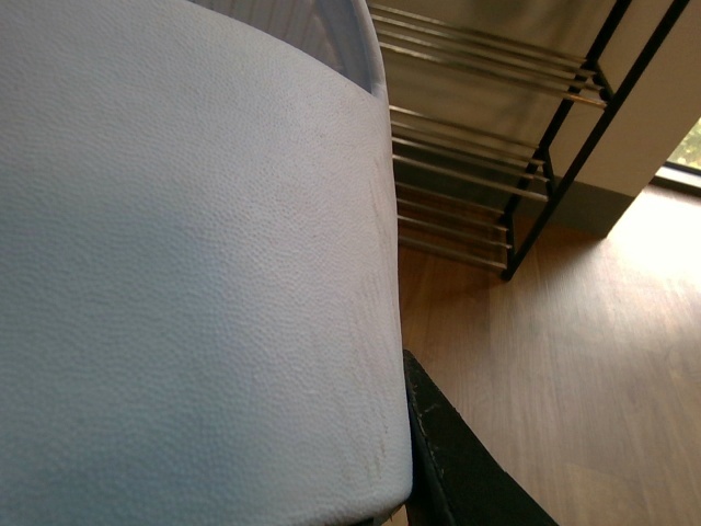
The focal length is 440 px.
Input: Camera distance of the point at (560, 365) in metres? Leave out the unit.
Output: 0.703
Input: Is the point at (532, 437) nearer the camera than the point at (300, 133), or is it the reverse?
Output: point at (300, 133)
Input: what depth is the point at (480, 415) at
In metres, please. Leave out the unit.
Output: 0.615
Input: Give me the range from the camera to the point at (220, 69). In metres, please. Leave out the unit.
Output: 0.064
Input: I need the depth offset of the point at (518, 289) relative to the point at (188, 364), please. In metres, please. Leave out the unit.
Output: 0.750
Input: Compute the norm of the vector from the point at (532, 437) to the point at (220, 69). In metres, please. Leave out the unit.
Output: 0.666
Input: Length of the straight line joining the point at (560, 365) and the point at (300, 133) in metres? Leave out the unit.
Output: 0.746
